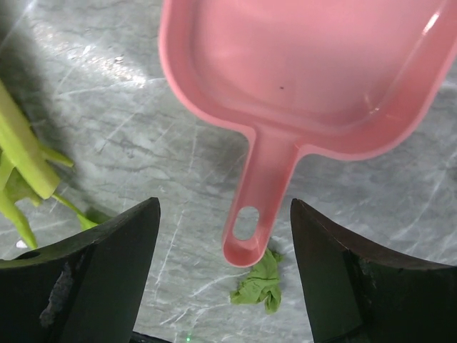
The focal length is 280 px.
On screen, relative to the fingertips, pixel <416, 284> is lower.
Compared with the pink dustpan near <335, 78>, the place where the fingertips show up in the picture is lower.
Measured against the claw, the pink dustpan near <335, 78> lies right.
